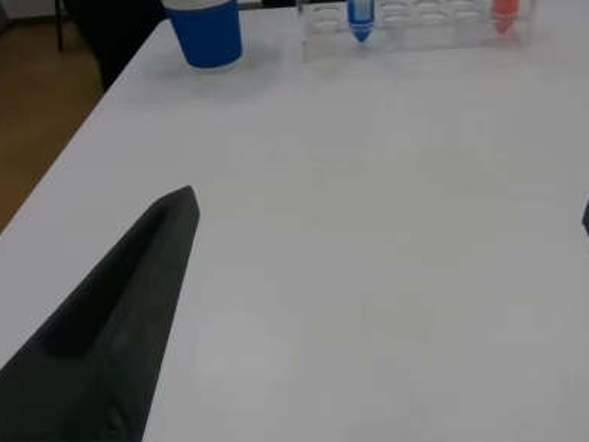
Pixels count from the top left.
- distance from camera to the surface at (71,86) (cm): 228
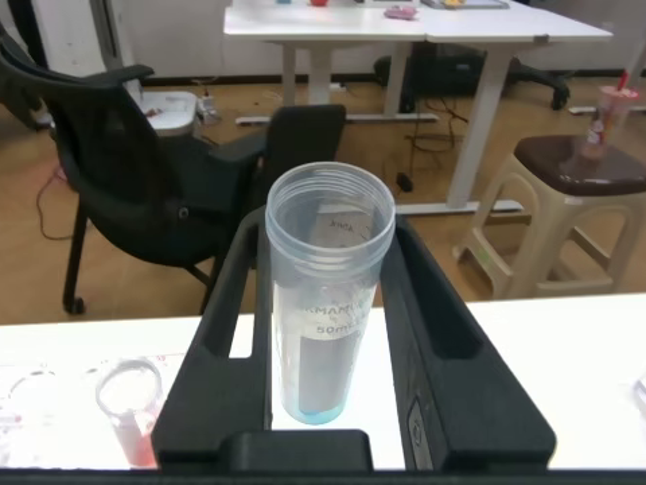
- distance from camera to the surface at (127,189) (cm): 81
